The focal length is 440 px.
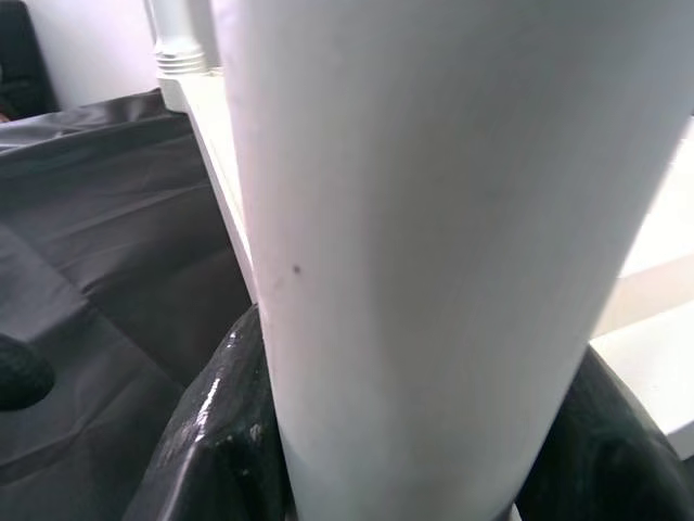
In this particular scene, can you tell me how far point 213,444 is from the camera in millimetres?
54

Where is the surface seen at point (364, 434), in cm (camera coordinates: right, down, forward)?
(0.2, 2.2, 5.4)

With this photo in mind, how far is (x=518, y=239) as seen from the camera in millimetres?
46

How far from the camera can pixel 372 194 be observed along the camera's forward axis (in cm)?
4.5

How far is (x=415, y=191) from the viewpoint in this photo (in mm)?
44

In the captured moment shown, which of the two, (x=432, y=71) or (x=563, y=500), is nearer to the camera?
(x=432, y=71)

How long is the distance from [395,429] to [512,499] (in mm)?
25

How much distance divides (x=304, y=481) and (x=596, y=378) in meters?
0.04

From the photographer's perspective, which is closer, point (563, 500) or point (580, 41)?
point (580, 41)

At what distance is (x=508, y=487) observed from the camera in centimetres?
6.0

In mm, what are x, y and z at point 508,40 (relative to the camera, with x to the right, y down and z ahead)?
(14, -18, 37)

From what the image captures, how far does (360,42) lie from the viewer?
0.04 meters

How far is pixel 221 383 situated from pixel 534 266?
0.145ft

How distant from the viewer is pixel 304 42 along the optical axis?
1.64 inches

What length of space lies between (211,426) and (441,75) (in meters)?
0.05

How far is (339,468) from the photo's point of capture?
57mm

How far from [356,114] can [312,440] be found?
0.04 metres

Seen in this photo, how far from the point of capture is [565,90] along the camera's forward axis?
0.129ft

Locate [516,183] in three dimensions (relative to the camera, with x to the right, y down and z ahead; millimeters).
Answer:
(17, -7, 43)
